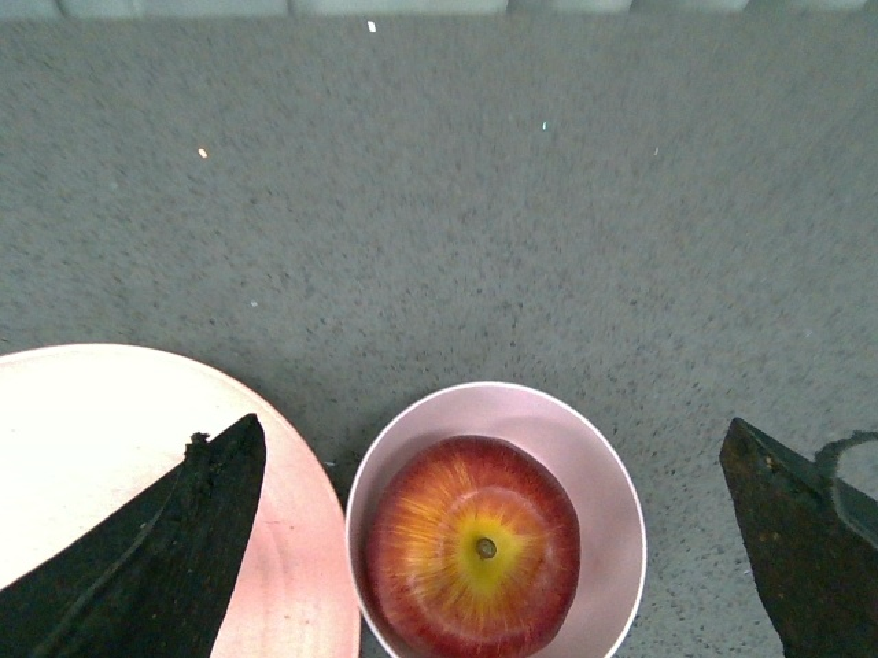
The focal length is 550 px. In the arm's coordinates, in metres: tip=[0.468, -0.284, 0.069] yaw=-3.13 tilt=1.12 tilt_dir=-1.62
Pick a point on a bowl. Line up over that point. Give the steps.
Bowl: pixel (516, 414)
Spot straight below the gripper: (428, 554)
Gap right in the image ≈ 0.042 m
Gap up in the image ≈ 0.068 m
Image right, in the arm's axes = (cos(yaw), sin(yaw)) = (cos(-3.13), sin(-3.13)) = (-1.000, -0.012)
Image up, in the arm's axes = (-sin(yaw), cos(yaw)) = (0.012, -1.000)
Move = gap right × image right + gap up × image up = 0.042 × (-1.000, -0.012) + 0.068 × (0.012, -1.000) = (-0.041, -0.069) m
New position = tip + move = (0.468, -0.284) + (-0.041, -0.069) = (0.427, -0.353) m
Length of the move = √((-0.041)² + (-0.069)²) = 0.080 m
Lined up to begin with (within 0.02 m)? 0.080 ≥ 0.02, so no
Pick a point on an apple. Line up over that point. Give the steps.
Apple: pixel (473, 533)
Spot straight below the gripper: (428, 554)
Gap right in the image ≈ 0.015 m
Gap up in the image ≈ 0.008 m
Image right, in the arm's axes = (cos(yaw), sin(yaw)) = (cos(-3.13), sin(-3.13)) = (-1.000, -0.012)
Image up, in the arm's axes = (-sin(yaw), cos(yaw)) = (0.012, -1.000)
Move = gap right × image right + gap up × image up = 0.015 × (-1.000, -0.012) + 0.008 × (0.012, -1.000) = (-0.015, -0.008) m
New position = tip + move = (0.468, -0.284) + (-0.015, -0.008) = (0.453, -0.292) m
Length of the move = √((-0.015)² + (-0.008)²) = 0.017 m
Lined up to begin with (within 0.02 m)? 0.017 < 0.02, so yes
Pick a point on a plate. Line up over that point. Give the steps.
Plate: pixel (99, 418)
Spot straight below the gripper: (428, 554)
Gap right in the image ≈ -0.141 m
Gap up in the image ≈ 0.062 m
Image right, in the arm's axes = (cos(yaw), sin(yaw)) = (cos(-3.13), sin(-3.13)) = (-1.000, -0.012)
Image up, in the arm's axes = (-sin(yaw), cos(yaw)) = (0.012, -1.000)
Move = gap right × image right + gap up × image up = -0.141 × (-1.000, -0.012) + 0.062 × (0.012, -1.000) = (0.142, -0.060) m
New position = tip + move = (0.468, -0.284) + (0.142, -0.060) = (0.610, -0.344) m
Length of the move = √(0.142² + (-0.060)²) = 0.154 m
Lined up to begin with (within 0.02 m)? 0.154 ≥ 0.02, so no
